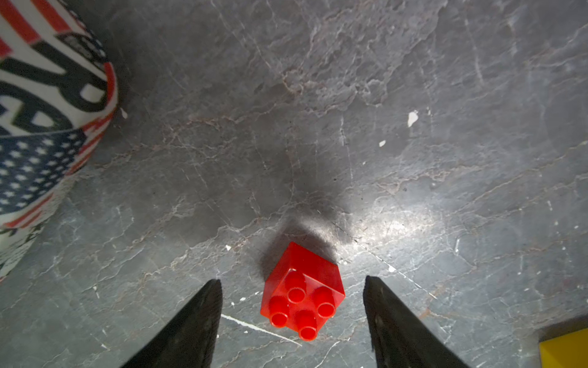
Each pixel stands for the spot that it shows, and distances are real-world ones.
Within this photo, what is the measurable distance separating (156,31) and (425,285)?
0.593 ft

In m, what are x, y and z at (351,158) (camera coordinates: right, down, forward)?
(0.028, -0.008, 0.099)

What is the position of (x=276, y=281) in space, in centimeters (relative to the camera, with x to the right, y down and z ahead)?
(-0.9, 4.9, 10.2)

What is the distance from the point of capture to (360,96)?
3.59 inches

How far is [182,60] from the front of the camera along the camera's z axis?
8.8 cm

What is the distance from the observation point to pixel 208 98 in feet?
0.302

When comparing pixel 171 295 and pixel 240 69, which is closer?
pixel 240 69

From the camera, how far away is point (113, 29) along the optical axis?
8.5cm

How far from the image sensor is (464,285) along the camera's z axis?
120 millimetres

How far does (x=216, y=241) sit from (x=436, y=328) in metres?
0.145

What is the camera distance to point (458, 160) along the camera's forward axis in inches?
3.91

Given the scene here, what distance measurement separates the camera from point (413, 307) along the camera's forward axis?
4.91 inches

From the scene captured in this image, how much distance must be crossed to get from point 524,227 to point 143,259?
20.9 centimetres

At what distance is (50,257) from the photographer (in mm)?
116

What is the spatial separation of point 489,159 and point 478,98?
29 millimetres

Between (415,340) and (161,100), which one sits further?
(161,100)

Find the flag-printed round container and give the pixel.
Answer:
[47, 111]

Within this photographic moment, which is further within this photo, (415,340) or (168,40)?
(168,40)
